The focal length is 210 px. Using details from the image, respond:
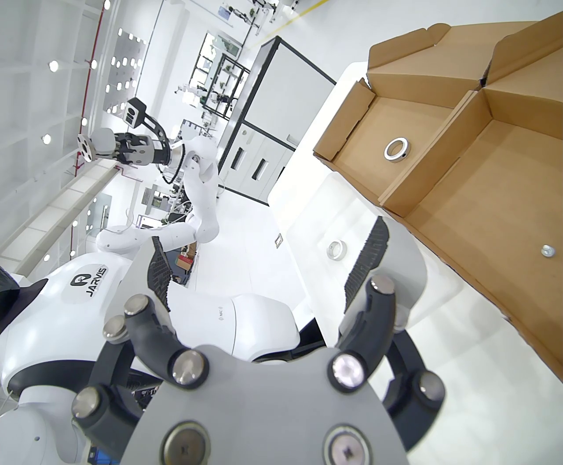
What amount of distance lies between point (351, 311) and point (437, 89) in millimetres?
480

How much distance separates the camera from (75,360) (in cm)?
32.5

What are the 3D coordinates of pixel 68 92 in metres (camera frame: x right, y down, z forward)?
(-4.199, -2.822, 4.183)

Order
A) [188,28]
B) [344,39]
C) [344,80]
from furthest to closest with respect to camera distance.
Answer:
[188,28] → [344,39] → [344,80]

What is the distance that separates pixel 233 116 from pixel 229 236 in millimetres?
2806

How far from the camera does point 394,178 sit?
421mm

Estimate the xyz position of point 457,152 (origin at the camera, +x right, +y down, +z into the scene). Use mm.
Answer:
(306, -119, 316)

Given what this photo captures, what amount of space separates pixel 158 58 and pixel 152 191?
3305 mm

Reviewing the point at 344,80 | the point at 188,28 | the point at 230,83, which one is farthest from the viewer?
the point at 188,28

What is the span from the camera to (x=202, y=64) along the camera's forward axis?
17.081ft

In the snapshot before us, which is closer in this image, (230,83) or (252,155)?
(252,155)

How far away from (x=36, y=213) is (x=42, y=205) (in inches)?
11.33

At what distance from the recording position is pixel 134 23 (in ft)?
14.967

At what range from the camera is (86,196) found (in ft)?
16.195

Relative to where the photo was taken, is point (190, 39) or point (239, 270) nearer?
point (239, 270)

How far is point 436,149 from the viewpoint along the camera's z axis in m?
0.307

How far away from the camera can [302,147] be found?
821 mm

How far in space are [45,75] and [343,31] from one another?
5068mm

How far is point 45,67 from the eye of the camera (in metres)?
3.389

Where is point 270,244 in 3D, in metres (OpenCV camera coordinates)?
(0.009, 0.214, 2.394)

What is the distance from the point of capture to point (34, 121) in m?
3.644

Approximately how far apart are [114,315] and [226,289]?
321.2 cm

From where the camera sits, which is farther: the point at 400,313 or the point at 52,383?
the point at 52,383
